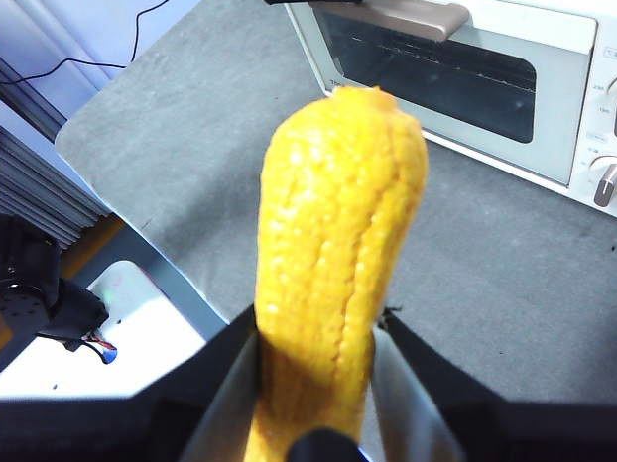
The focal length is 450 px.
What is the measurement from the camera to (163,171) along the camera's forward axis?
2.045 ft

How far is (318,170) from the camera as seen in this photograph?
9.4 centimetres

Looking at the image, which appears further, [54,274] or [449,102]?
[54,274]

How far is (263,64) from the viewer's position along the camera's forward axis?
0.674 m

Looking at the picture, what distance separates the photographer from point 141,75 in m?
0.778

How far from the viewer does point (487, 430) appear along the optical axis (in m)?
0.062

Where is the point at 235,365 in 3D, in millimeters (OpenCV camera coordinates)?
(-15, 28, 95)

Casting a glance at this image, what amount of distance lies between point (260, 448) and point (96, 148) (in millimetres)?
696

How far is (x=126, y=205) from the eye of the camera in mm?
612

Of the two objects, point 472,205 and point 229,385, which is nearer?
point 229,385

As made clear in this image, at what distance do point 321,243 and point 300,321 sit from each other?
0.020 m

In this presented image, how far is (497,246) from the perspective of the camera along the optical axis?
1.333 feet

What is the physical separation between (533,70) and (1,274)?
447mm

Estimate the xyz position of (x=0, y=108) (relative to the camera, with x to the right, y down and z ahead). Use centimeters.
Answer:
(-76.6, -30.5, 112.7)

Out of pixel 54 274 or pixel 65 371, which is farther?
pixel 65 371

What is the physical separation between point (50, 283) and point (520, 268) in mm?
435

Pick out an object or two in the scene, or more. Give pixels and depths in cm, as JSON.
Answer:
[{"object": "corn", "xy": [334, 280], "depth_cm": 10.0}]

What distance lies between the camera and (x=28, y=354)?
0.537 metres
